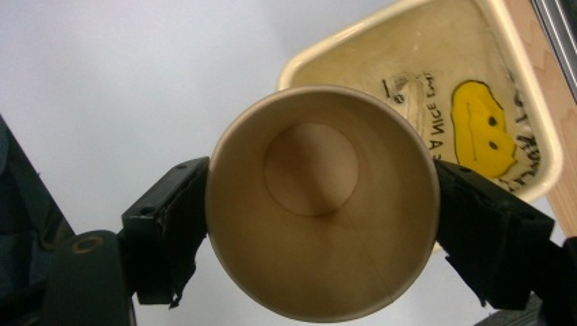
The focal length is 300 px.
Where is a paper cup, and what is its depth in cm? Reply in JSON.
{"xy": [320, 204], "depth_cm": 16.9}
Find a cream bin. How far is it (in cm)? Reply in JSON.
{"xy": [517, 128], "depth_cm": 21.1}
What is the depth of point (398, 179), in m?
0.108
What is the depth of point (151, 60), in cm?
32.0
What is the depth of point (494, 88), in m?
0.219
